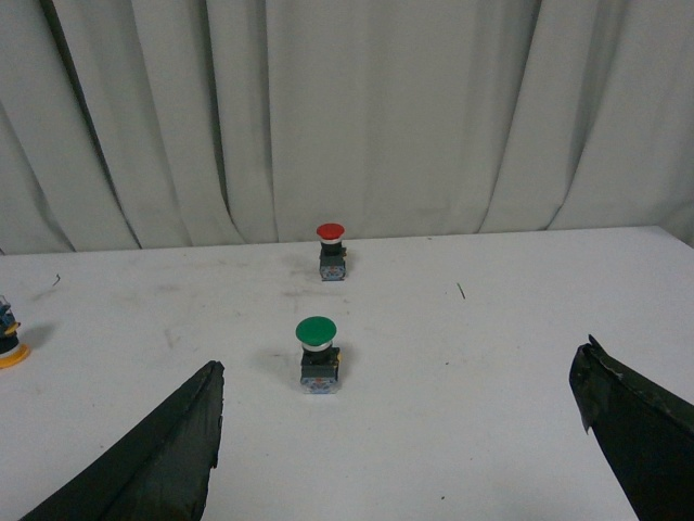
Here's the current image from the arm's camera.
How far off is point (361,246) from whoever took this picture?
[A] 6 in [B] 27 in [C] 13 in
B
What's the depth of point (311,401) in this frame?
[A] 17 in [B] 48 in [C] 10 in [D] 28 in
A
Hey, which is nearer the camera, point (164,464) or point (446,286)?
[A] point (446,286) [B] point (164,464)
B
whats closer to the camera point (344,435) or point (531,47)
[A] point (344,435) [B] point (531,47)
A
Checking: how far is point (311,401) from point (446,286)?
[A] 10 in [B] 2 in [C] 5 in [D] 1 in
A
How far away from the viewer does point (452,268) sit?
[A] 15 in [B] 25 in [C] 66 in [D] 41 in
B
